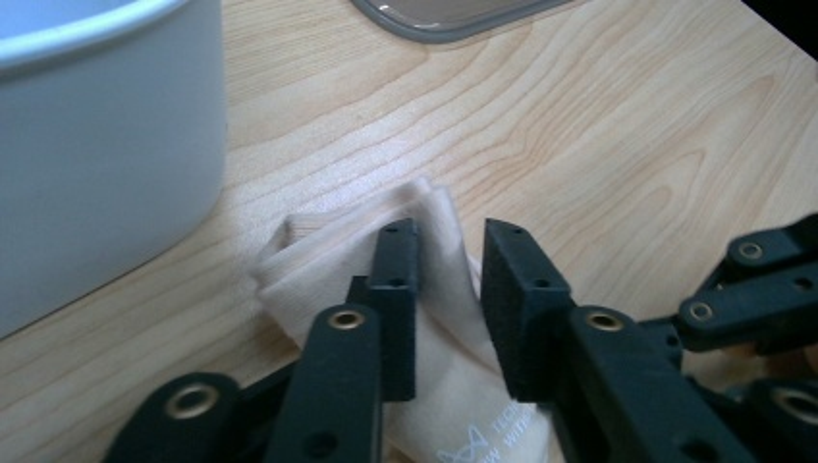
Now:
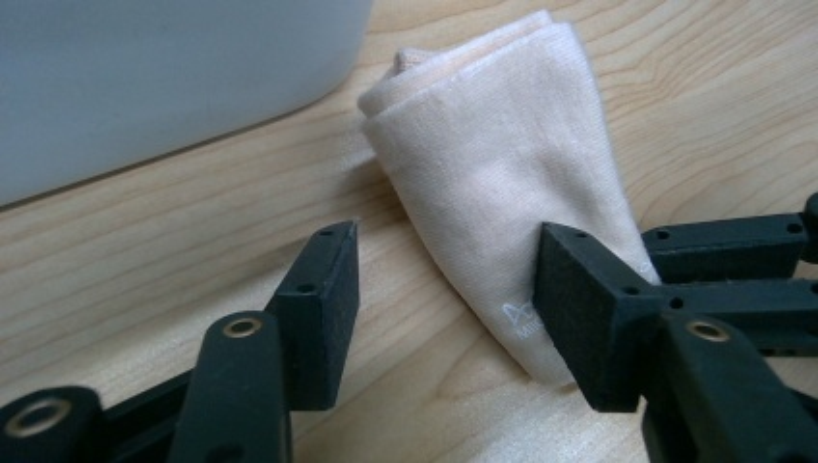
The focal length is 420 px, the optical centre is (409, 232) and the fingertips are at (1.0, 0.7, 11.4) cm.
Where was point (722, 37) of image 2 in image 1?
[579, 98]
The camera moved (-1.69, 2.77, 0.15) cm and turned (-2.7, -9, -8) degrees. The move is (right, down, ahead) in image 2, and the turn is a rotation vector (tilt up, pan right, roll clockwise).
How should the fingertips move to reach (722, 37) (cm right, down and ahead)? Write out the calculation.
In image 1: (579, 98)
Lens distortion: small
Without the rotation = (579, 98) rotated by (2.7, 9, 8) degrees = (686, 96)
Parallax in y = 96 - 37 = 59 px
Pixels from centre = 96 - 232 = -136 px
Depth = (focal length * move down - pixels from centre * move ahead) / parallax = (420 * 2.77 - (-136) * 0.15) / 59 = (1163.4 - (-20.4)) / 59 = 1183.8 / 59 = 20.1 cm
Right of the camera ~ 15.2 cm
Down from the camera ~ -9.4 cm
From the fingertips = (right, down, depth) - fingertips = (15.2, -9.4, 20.1) - (1.0, 0.7, 11.4) = (14.2, -10.1, 8.7) cm
Between the fingers? no
